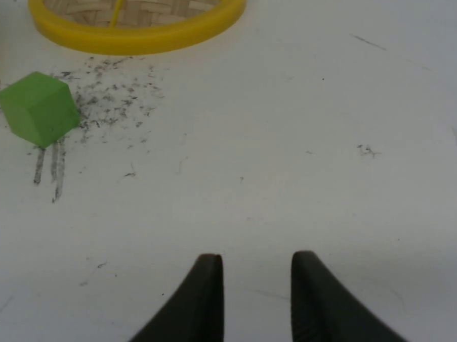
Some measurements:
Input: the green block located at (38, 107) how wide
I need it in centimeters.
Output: 4.4 centimeters
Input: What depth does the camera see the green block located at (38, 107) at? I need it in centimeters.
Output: 27.7 centimeters
